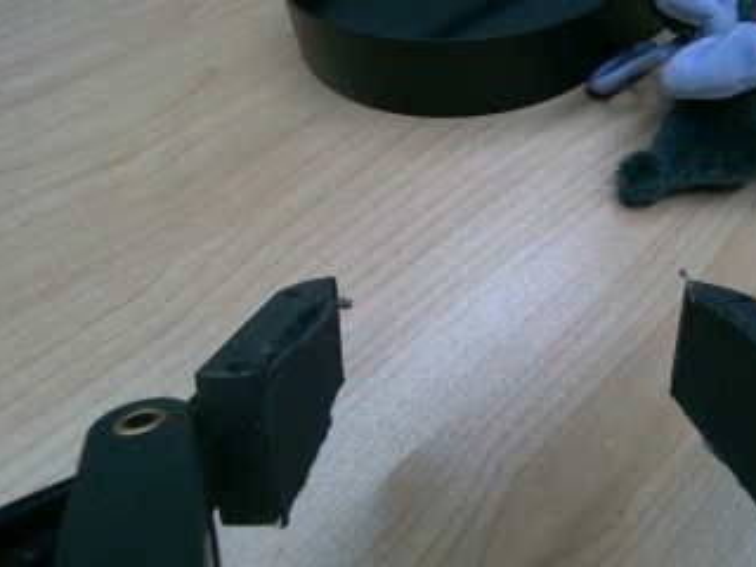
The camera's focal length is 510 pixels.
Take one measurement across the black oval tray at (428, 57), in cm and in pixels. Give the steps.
True size ≈ 12.1 cm
Opposite edges: (305, 57), (608, 57)
Size in pixels = 608 - 305 = 303 px
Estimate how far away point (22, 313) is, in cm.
15.3
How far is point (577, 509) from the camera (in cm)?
11.3
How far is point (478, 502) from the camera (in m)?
0.115
